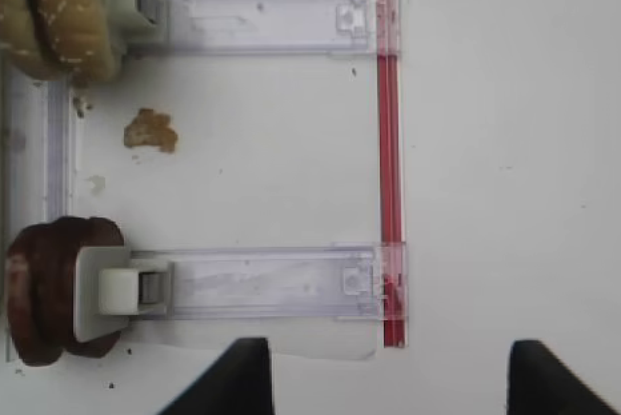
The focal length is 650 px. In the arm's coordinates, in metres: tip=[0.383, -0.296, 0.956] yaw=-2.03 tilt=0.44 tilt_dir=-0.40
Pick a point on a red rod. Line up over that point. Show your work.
Red rod: pixel (385, 176)
Going straight down, the gripper lands at: (398, 286)
Offset right in the picture ≈ -0.006 m
Offset up in the picture ≈ 0.056 m
Picture right, in the arm's axes = (cos(yaw), sin(yaw)) = (cos(-2.03), sin(-2.03)) = (-0.443, -0.896)
Picture up, in the arm's axes = (-sin(yaw), cos(yaw)) = (0.896, -0.443)
Move = offset right × picture right + offset up × picture up = -0.006 × (-0.443, -0.896) + 0.056 × (0.896, -0.443) = (0.053, -0.019) m
Goal = tip + move = (0.383, -0.296) + (0.053, -0.019) = (0.436, -0.315) m
Length of the move = √(0.053² + (-0.019)²) = 0.056 m
Already lined up (within 0.02 m)? 0.056 ≥ 0.02, so no
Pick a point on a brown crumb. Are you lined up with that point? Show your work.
Brown crumb: pixel (149, 130)
Going straight down, the gripper lands at: (398, 286)
Offset right in the picture ≈ -0.124 m
Offset up in the picture ≈ 0.077 m
Picture right, in the arm's axes = (cos(yaw), sin(yaw)) = (cos(-2.03), sin(-2.03)) = (-0.443, -0.896)
Picture up, in the arm's axes = (-sin(yaw), cos(yaw)) = (0.896, -0.443)
Move = offset right × picture right + offset up × picture up = -0.124 × (-0.443, -0.896) + 0.077 × (0.896, -0.443) = (0.124, 0.077) m
Goal = tip + move = (0.383, -0.296) + (0.124, 0.077) = (0.507, -0.219) m
Length of the move = √(0.124² + 0.077²) = 0.146 m
Lined up (within 0.02 m)? 0.146 ≥ 0.02, so no
